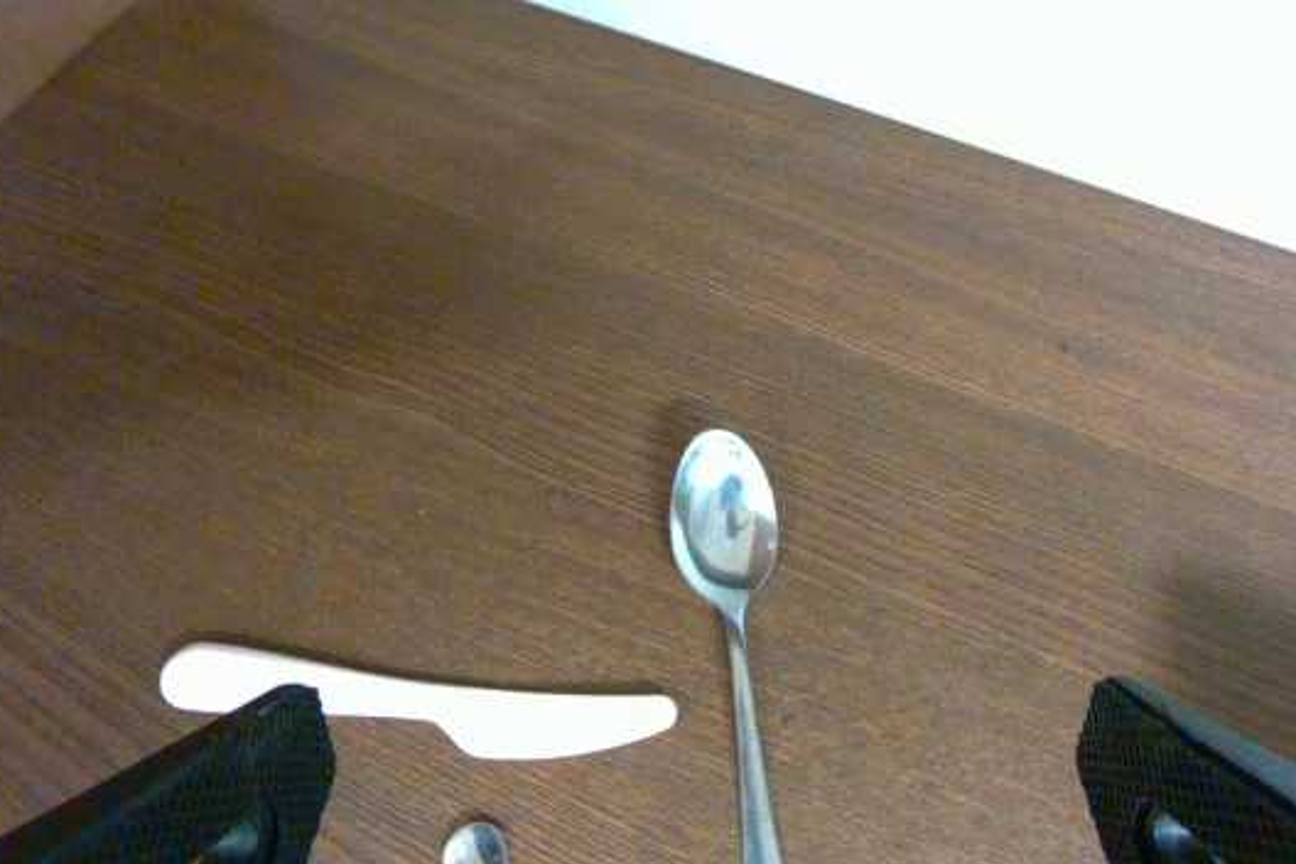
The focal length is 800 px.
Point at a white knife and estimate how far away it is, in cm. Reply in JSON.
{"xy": [509, 725], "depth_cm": 27.6}
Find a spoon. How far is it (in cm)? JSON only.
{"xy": [722, 494], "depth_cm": 29.6}
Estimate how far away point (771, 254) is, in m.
0.38
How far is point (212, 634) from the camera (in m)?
0.28
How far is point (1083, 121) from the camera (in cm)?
38.3
